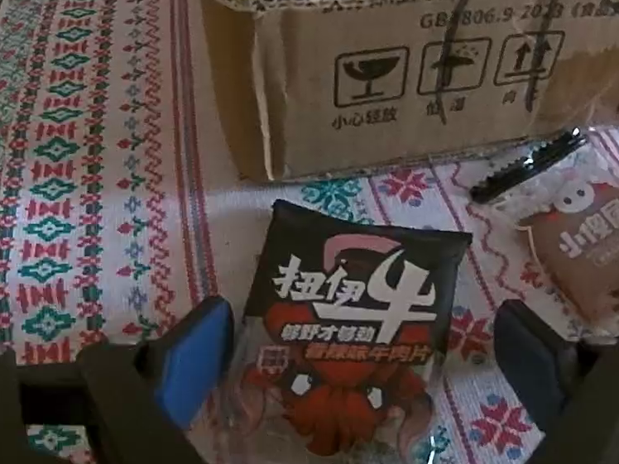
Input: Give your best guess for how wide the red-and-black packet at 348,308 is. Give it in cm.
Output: Around 5.0 centimeters across.
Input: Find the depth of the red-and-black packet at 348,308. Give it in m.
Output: I'd say 0.151 meters.
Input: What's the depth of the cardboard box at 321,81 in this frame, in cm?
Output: The depth is 16.3 centimeters.
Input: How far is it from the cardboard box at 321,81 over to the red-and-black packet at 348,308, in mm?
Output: About 60 millimeters, straight-line.
